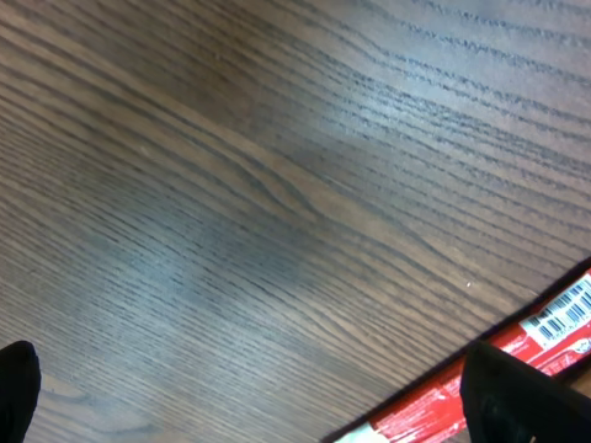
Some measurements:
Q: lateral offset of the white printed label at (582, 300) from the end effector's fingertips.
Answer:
14.0 centimeters to the right, roughly.
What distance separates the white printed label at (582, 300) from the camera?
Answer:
Roughly 16.3 centimeters from the viewpoint.
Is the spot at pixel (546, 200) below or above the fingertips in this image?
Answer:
In the image, the spot at pixel (546, 200) is above the fingertips.
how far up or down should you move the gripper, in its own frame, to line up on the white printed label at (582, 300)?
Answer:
Move 2.8 centimeters down.
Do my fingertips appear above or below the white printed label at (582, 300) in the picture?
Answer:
The fingertips appear below the white printed label at (582, 300) in the picture.
